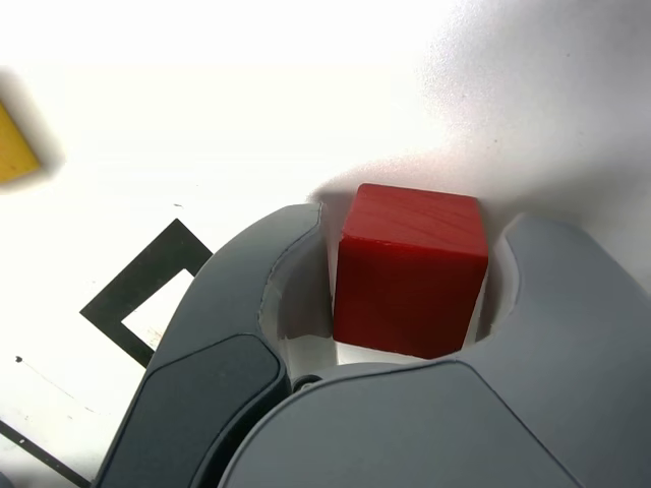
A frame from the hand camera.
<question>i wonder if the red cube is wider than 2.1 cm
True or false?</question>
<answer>true</answer>
